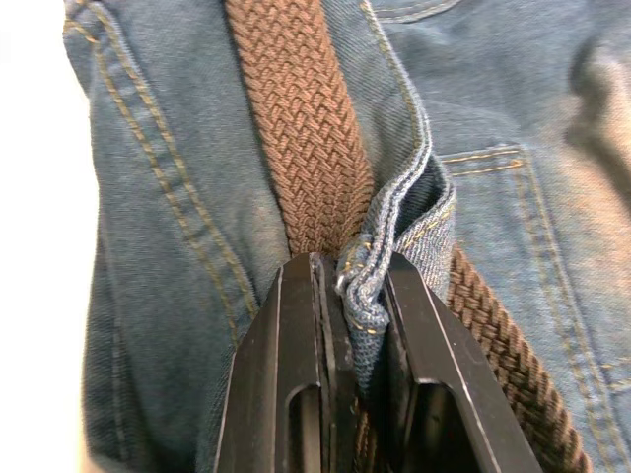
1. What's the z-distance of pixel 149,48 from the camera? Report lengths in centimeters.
11.9 centimeters
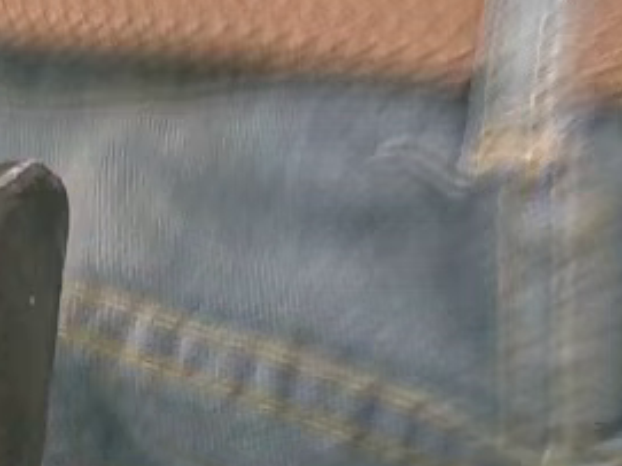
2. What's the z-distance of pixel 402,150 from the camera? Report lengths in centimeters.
11.8 centimeters
